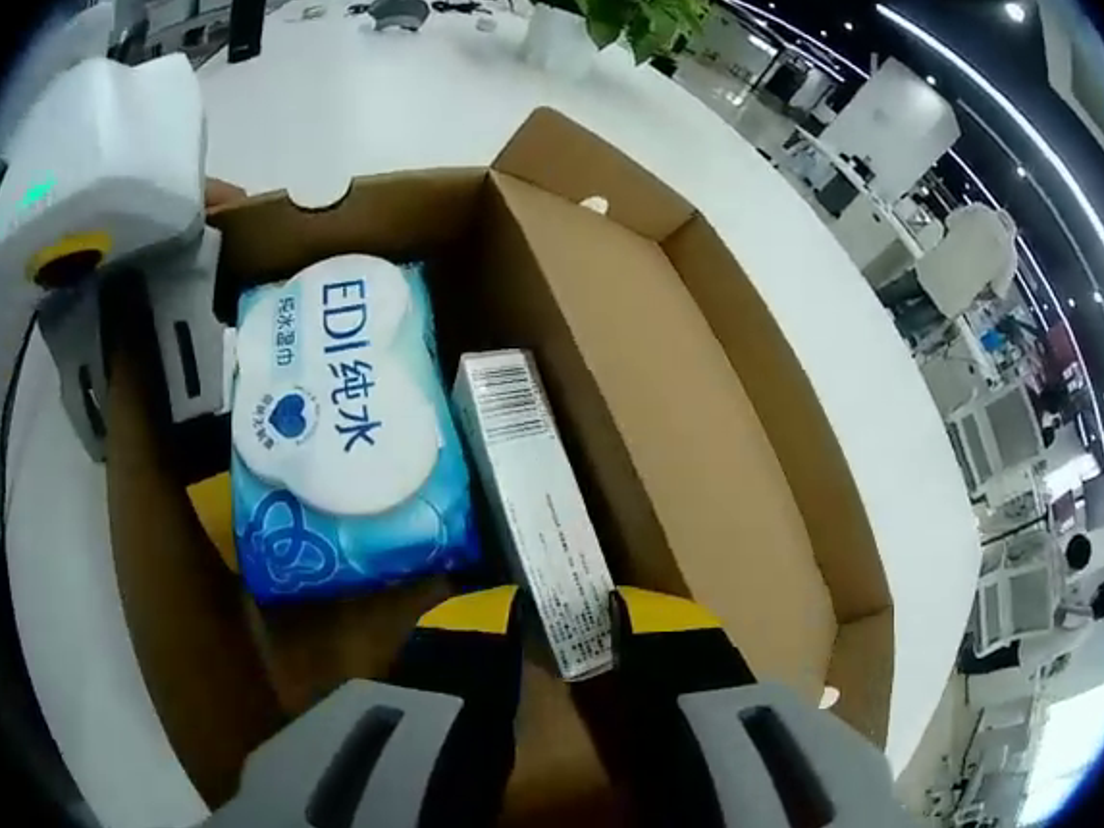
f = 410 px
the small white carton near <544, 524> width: 3.0 cm.
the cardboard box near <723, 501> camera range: 14.4 cm.
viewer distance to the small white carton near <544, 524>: 12.6 cm.
